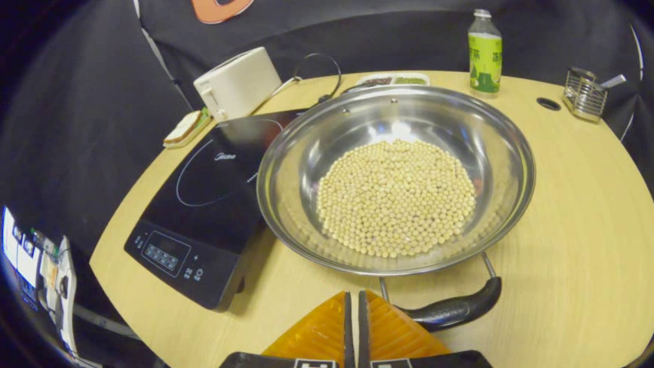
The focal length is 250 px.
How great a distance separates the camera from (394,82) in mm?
478

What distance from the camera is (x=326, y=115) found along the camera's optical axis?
0.307m

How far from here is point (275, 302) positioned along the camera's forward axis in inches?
8.83

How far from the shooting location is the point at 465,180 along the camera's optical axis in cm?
23.5

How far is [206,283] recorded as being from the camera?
19.8 centimetres

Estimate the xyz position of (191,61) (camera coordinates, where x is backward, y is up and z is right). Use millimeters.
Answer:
(-708, 537, -527)

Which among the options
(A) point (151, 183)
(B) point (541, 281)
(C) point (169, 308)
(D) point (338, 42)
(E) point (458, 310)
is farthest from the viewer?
(D) point (338, 42)

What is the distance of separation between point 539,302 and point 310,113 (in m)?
0.354

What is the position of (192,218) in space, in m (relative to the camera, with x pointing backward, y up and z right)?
(-0.268, -0.045, -0.169)

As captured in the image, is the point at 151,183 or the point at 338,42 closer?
the point at 151,183

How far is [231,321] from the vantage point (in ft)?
0.714

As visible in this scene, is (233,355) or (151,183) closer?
(233,355)

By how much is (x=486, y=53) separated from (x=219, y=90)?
54.6 centimetres

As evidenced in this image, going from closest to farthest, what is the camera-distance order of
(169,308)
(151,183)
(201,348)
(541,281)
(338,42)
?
(541,281) → (201,348) → (169,308) → (151,183) → (338,42)

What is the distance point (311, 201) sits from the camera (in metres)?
0.270

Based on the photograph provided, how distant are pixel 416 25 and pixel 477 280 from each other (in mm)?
708

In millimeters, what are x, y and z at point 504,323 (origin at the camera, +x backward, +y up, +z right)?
(-133, -136, 150)

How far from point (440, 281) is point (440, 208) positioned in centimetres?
8.3

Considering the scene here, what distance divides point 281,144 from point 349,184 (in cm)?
9.6

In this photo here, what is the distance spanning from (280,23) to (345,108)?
59.3 centimetres

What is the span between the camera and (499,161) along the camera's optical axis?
20.5cm

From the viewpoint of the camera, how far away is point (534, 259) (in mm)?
160

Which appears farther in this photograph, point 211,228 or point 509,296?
point 211,228
